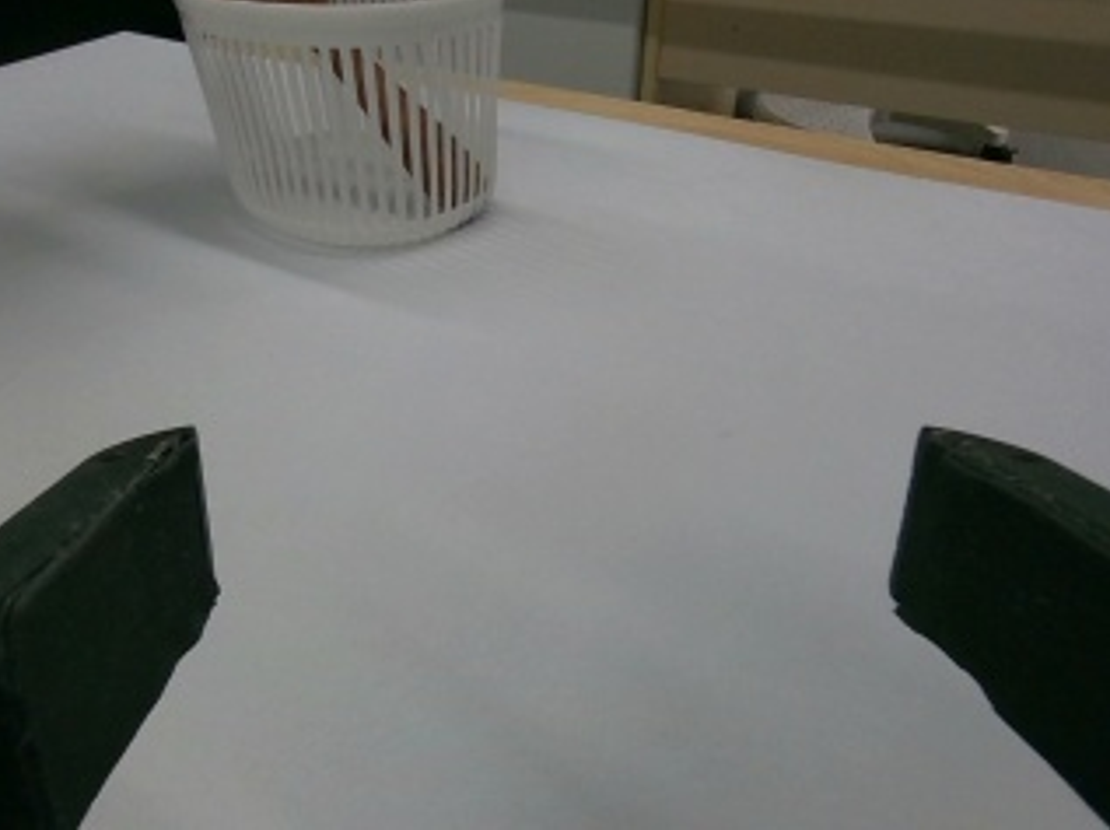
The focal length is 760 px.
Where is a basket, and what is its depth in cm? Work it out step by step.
Location: (344, 148)
Endpoints: (211, 119), (495, 119)
Size in the image = 495 - 211 = 284 px
True size ≈ 11.8 cm
Distance from the camera = focal length × true size / size in the image = 760 × 11.8 / 284 = 31.6 cm
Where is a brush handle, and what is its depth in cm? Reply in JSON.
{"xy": [379, 106], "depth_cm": 28.2}
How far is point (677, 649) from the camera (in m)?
0.174
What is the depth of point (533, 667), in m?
0.172
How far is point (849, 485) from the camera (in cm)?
21.3
